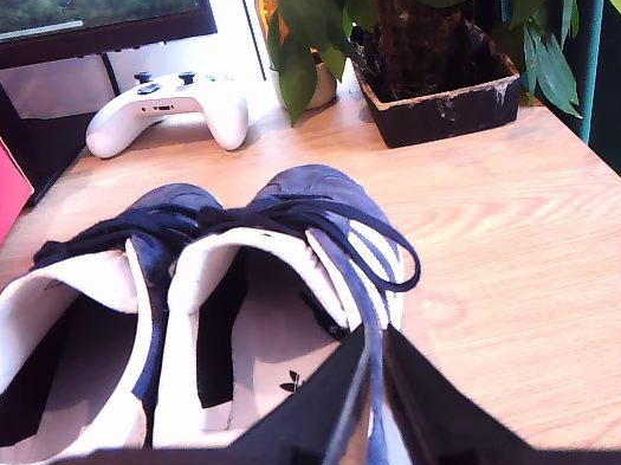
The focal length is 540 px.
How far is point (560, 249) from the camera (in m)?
0.325
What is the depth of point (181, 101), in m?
0.495
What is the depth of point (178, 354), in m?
0.201
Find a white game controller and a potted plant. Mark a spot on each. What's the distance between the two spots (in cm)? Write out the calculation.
White game controller: at (172, 105), depth ~ 50.3 cm
Potted plant: at (437, 46), depth ~ 48.7 cm
Offset in the image plane ~ 25.0 cm
Depth offset = 50.3 - 48.7 = 1.6 cm
Straight-line distance = sqrt(offset in the image plane**2 + depth offset**2) = sqrt(25.0**2 + 1.6**2) = 25.1 cm
